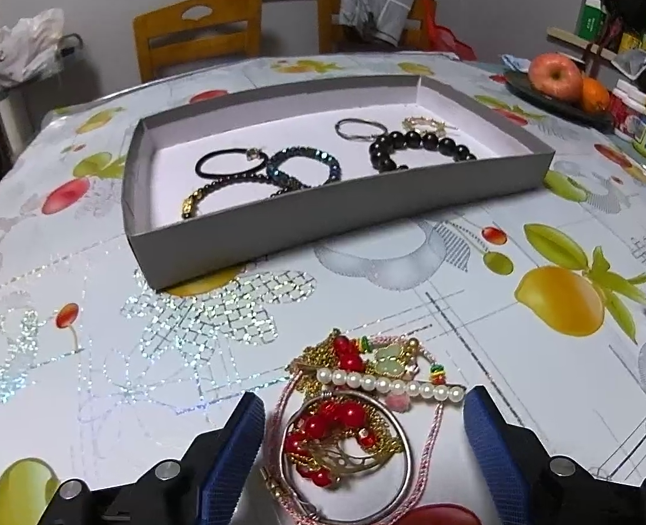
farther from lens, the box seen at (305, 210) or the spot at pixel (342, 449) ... The box seen at (305, 210)
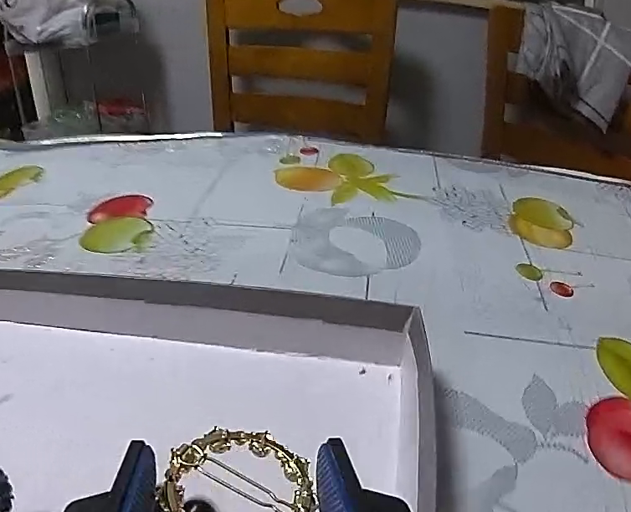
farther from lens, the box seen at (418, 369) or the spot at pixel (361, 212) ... The spot at pixel (361, 212)
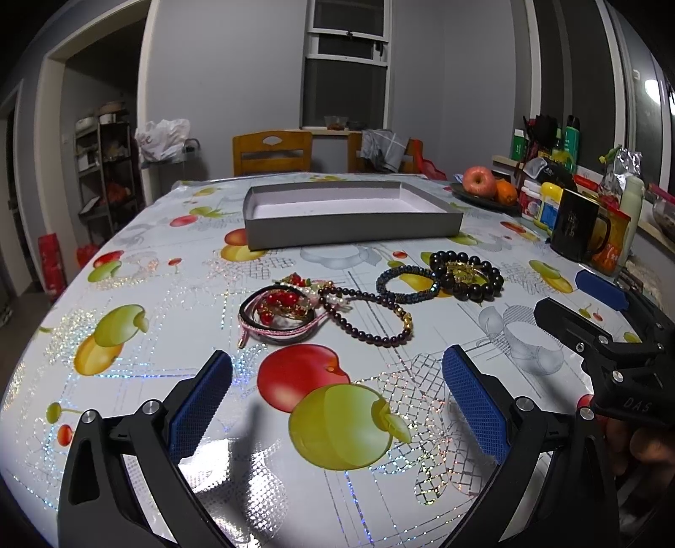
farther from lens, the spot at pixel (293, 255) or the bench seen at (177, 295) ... The spot at pixel (293, 255)
